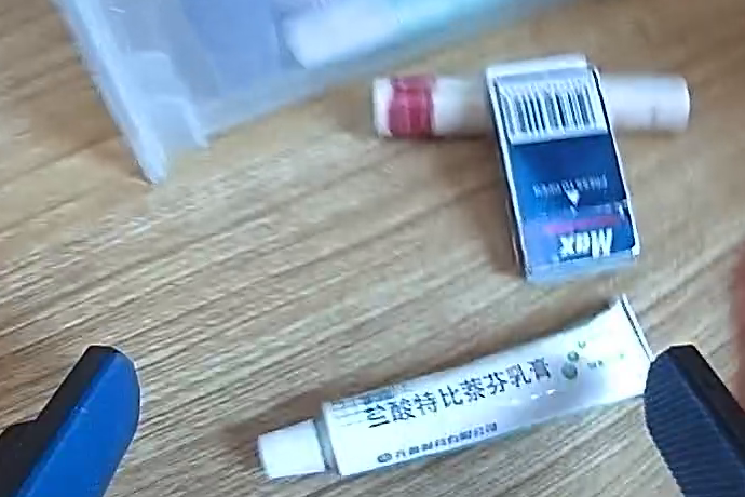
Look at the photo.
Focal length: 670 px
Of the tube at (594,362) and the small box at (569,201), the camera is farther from the small box.
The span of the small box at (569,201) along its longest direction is 0.052 m.
